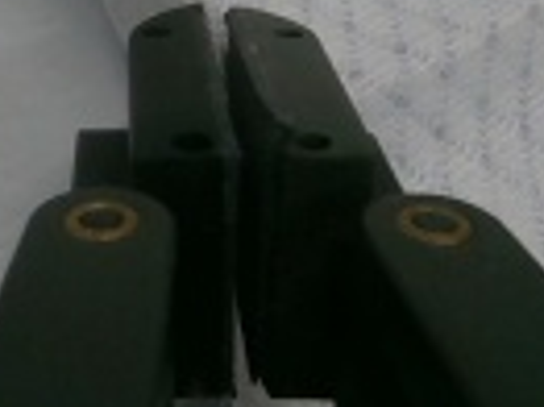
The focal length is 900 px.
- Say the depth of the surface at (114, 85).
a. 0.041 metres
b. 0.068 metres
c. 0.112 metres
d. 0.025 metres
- c
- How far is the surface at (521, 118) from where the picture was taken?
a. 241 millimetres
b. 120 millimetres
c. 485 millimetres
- b
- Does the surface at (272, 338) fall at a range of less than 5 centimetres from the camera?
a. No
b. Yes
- a
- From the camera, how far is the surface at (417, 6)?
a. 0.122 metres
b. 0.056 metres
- a
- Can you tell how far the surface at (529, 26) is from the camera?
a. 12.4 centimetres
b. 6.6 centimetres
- a
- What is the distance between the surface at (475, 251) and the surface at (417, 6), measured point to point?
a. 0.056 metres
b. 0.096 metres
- a
